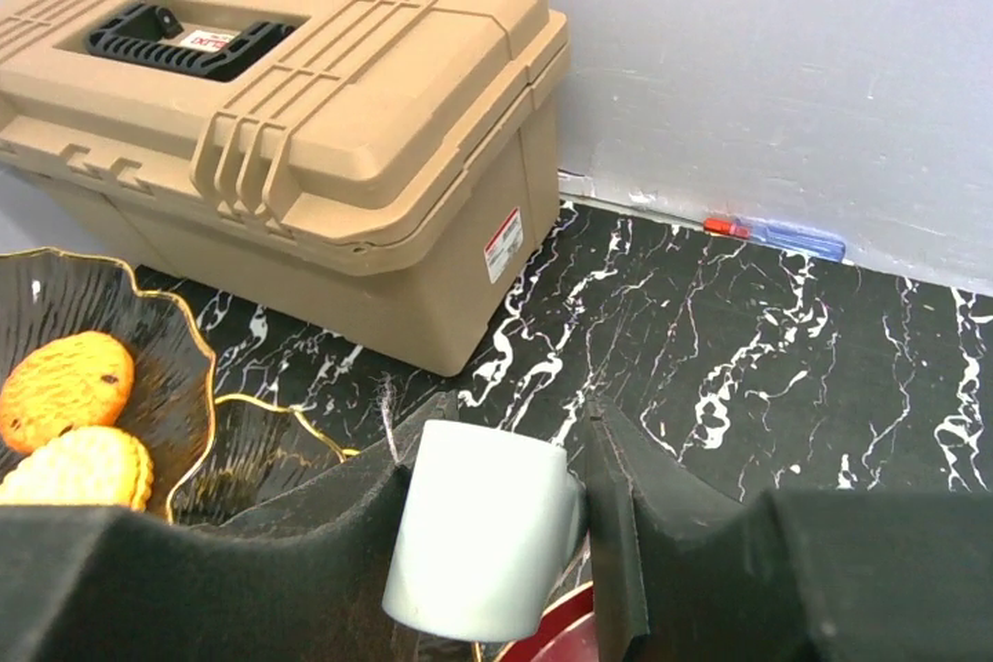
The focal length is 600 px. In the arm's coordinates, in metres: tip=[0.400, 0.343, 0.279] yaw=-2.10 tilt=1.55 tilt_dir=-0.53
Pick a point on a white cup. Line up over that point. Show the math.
White cup: at (494, 510)
Going straight down, the gripper lands at: (595, 641)
Error right in the picture ~ 0.004 m
Error up in the picture ~ -0.042 m (measured parallel to the ground, though from here the point appears above the landing spot)
Picture right, in the arm's axes = (cos(yaw), sin(yaw)) = (cos(-2.10), sin(-2.10)) = (-0.505, -0.863)
Picture up, in the arm's axes = (-sin(yaw), cos(yaw)) = (0.863, -0.505)
Move = error right * picture right + error up * picture up = 0.004 * (-0.505, -0.863) + (-0.042) * (0.863, -0.505) = (-0.038, 0.018) m
New position = tip + move = (0.400, 0.343) + (-0.038, 0.018) = (0.362, 0.361) m
Length of the move = sqrt((-0.038)**2 + 0.018**2) = 0.042 m
Lined up to begin with (within 0.02 m)? 0.042 >= 0.02, so no
